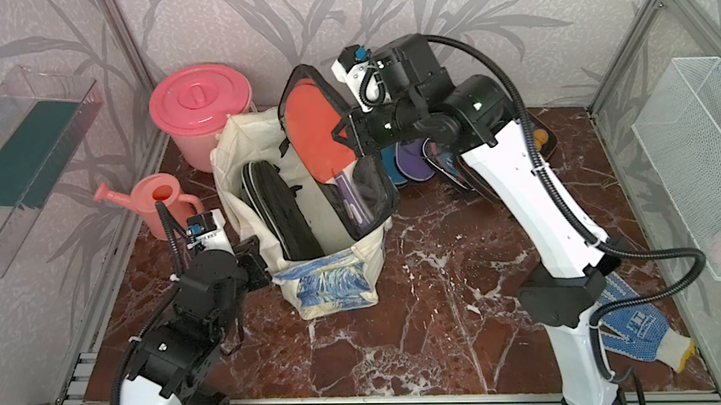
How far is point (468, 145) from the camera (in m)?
0.50
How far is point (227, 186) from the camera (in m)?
0.86
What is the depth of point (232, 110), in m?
0.98
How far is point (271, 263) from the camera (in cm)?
76.5
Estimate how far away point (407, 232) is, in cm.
99.9
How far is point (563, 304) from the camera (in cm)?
51.4
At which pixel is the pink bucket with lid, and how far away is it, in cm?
(183, 101), 98.9 cm
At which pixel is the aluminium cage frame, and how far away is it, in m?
(153, 120), 0.966 m
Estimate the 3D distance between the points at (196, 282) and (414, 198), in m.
0.59
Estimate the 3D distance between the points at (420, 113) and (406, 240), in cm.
52.7
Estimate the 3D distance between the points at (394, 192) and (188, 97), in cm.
57.4
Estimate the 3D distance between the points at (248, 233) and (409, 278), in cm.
34.9
